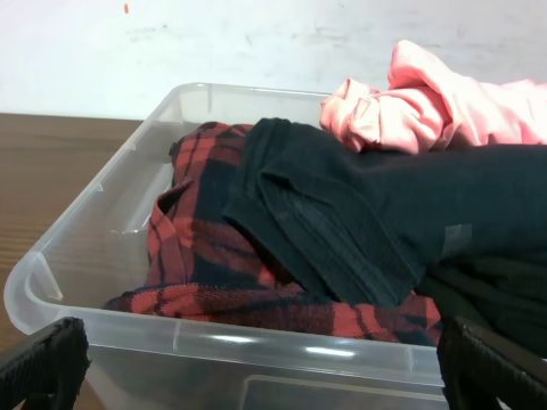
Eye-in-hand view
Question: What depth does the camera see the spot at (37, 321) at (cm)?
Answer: 13.0

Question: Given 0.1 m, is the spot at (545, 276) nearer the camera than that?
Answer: no

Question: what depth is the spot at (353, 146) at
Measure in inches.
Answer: 10.0

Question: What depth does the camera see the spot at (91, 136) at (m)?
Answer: 0.549

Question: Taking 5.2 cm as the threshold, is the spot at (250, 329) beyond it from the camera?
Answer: yes

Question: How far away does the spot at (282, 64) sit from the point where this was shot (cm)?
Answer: 56.7

